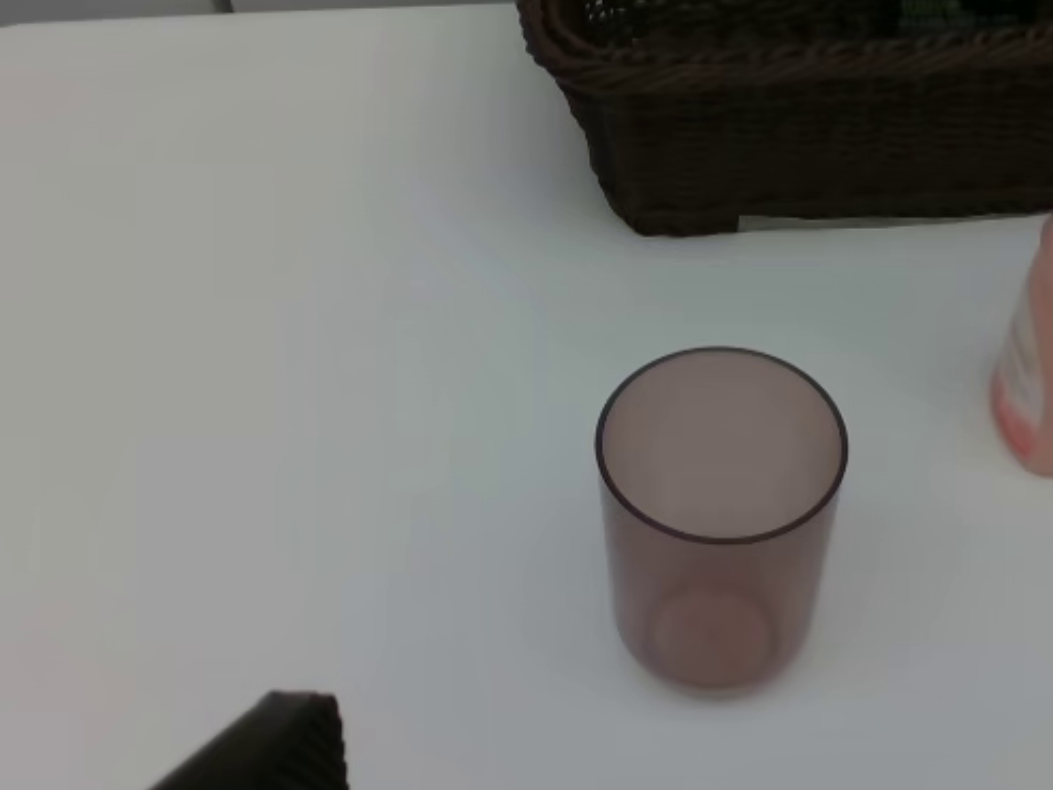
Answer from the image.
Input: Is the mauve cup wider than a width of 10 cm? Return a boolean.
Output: False
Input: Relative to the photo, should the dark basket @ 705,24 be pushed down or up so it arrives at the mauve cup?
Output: Down.
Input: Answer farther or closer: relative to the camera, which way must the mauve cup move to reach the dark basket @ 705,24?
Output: Farther.
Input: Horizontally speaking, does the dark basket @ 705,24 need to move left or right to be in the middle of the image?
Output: Left.
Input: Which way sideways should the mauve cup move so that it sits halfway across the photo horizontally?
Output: Left.
